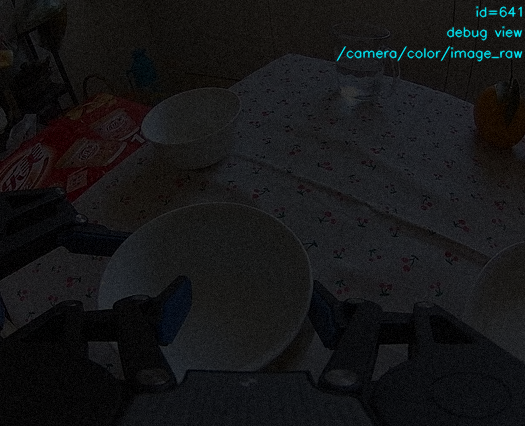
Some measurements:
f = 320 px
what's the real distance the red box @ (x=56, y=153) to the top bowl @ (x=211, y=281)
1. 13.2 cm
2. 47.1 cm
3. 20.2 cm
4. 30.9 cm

2.

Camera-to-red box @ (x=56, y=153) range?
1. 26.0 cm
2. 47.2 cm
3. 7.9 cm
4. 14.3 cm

2.

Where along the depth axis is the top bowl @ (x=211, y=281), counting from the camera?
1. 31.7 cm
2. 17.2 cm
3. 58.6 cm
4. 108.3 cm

2.

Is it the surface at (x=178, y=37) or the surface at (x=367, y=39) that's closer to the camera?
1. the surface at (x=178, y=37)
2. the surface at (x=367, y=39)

2.

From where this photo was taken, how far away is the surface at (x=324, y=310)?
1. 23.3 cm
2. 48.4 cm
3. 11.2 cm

3.

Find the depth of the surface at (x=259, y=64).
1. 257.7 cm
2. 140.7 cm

2.

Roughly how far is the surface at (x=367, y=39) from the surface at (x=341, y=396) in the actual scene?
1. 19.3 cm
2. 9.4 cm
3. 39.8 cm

3.

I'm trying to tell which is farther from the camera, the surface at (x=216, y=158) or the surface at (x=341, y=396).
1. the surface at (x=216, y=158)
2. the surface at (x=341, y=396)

1.

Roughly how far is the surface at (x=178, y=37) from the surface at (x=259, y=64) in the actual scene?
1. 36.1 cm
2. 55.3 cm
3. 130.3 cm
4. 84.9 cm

2.

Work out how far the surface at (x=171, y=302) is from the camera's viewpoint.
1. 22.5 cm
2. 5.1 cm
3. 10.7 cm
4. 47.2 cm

3.

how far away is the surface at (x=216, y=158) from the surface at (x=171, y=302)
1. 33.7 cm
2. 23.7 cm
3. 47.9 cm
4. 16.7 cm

2.

